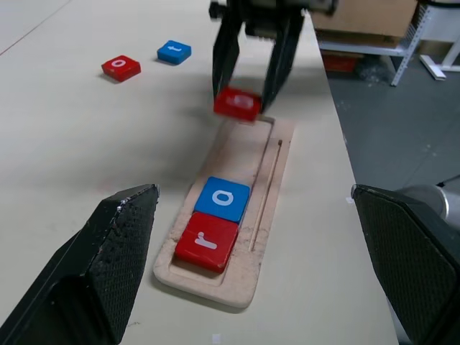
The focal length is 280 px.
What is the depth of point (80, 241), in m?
0.062
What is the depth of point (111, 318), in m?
0.065
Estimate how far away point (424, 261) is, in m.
0.065
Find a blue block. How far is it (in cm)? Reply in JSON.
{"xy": [223, 199], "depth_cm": 19.0}
